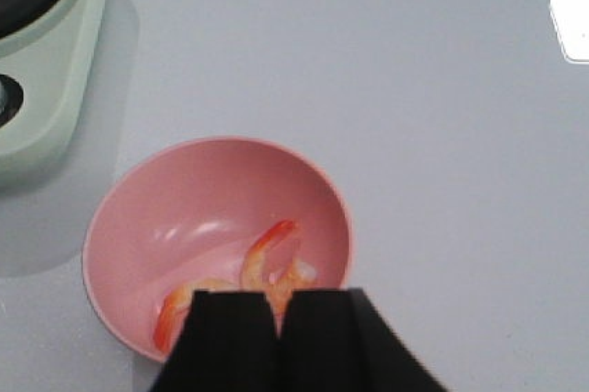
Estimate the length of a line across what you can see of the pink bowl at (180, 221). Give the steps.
Real size ≈ 13.5 cm
Edges: (86, 286), (331, 186)
Apparent size = √((331 − 86)² + (286 − 186)²) = 265 px
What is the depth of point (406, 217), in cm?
41.3
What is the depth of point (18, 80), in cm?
41.2
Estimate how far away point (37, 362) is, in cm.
36.7
